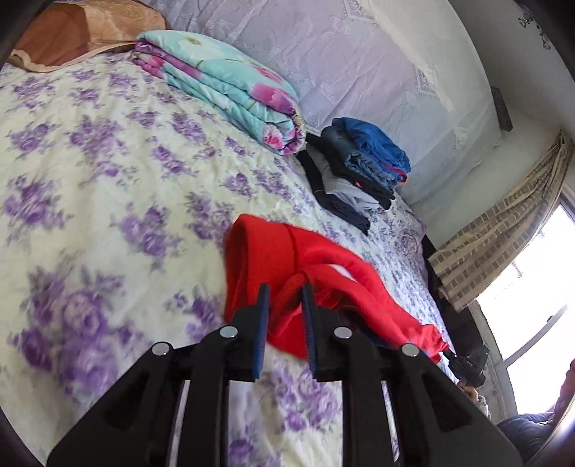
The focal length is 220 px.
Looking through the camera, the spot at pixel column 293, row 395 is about 12.6 cm away.
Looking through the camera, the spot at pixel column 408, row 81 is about 66.1 cm away.
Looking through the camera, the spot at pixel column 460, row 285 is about 87.4 cm away.
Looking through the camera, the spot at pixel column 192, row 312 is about 12.3 cm away.
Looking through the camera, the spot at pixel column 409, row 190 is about 101.3 cm away.
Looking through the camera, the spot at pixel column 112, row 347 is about 7.2 cm away.
